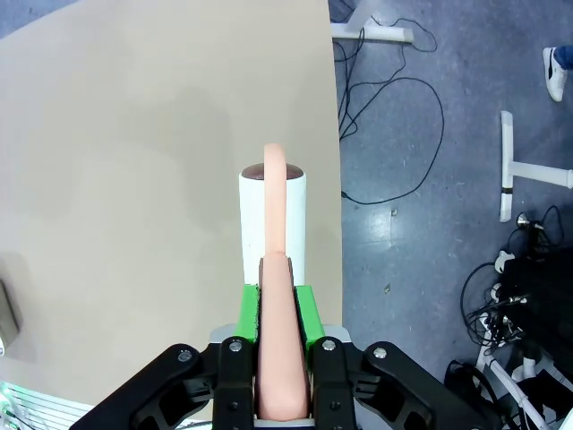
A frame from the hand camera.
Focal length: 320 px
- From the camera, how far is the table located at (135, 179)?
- Close to 34.3 cm.
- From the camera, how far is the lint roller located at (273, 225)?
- Close to 17.5 cm.
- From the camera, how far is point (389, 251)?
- Close to 125.6 cm.
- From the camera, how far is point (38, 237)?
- Close to 35.3 cm.
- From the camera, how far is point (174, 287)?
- Close to 37.1 cm.
